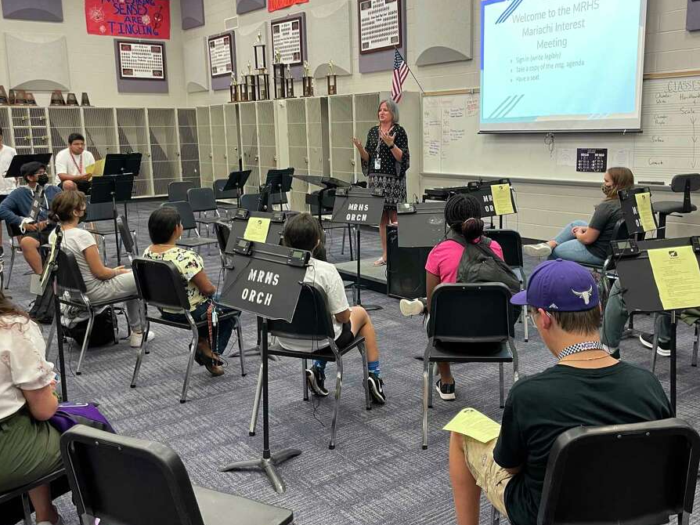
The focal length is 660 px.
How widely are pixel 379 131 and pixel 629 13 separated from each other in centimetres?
260

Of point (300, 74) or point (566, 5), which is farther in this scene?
point (300, 74)

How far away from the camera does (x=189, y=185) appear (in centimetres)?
1151

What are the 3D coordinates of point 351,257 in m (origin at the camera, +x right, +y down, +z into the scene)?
(0.02, -0.05, 7.12)

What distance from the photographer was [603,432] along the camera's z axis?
1411 mm

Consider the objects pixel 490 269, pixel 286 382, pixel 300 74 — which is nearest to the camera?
pixel 490 269

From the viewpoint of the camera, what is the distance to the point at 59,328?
12.1ft

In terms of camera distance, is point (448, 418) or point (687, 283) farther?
point (448, 418)

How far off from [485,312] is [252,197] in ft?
15.9

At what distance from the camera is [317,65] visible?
1043 centimetres

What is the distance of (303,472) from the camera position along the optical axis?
113 inches

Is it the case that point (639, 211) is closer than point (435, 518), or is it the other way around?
point (435, 518)

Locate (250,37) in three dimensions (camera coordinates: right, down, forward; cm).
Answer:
(-174, -396, 1173)

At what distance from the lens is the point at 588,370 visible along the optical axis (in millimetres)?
1595

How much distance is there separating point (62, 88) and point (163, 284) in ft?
34.2

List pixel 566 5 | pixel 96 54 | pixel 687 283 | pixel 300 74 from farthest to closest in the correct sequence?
1. pixel 96 54
2. pixel 300 74
3. pixel 566 5
4. pixel 687 283

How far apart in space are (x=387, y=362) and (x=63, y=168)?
5345 mm

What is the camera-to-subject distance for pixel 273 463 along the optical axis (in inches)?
115

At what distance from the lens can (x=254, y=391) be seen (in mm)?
3811

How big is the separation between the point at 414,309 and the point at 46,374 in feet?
5.66

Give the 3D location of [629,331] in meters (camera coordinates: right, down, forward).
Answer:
(1.98, 0.48, 4.59)

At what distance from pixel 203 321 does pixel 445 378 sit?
1.47m

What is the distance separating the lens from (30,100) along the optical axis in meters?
12.0
